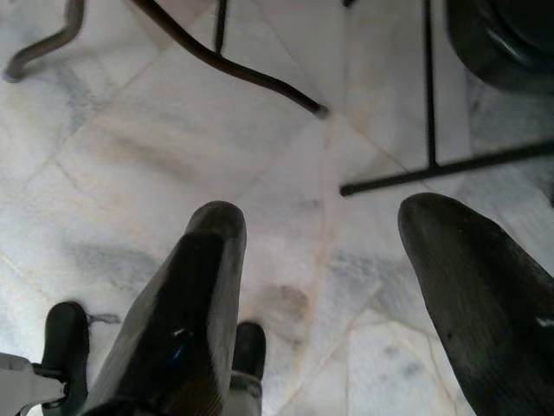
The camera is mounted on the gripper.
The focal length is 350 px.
<question>I'd like to know the distance between the grey-veined marble floor at pixel (174,146) and the surface at (217,182). Use a full sentence.</question>
<answer>The straight-line distance between the grey-veined marble floor at pixel (174,146) and the surface at (217,182) is 110 millimeters.</answer>
<question>Camera-to-grey-veined marble floor at pixel (174,146) range? Use a full sentence.</question>
<answer>The image puts the grey-veined marble floor at pixel (174,146) at a depth of 678 millimeters.</answer>
<question>how far away is the surface at (193,87) from the camera in this shot
Use a full sentence.</question>
<answer>The surface at (193,87) is at a depth of 696 millimeters.</answer>
<question>Does the surface at (217,182) lie beyond 2000 millimeters of the camera? Write 1 for yes and 0 for no.</question>
<answer>0</answer>
